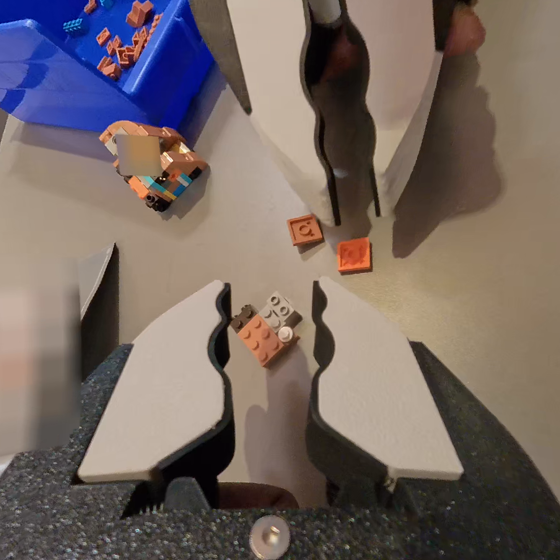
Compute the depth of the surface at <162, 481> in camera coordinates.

roughly 6.0 centimetres

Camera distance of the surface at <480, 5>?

roughly 20.1 centimetres

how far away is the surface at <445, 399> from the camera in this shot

roughly 7.5 centimetres

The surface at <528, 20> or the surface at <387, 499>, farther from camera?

the surface at <528, 20>

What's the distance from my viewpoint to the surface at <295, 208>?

roughly 20.3 centimetres

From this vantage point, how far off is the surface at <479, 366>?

roughly 13.7 centimetres

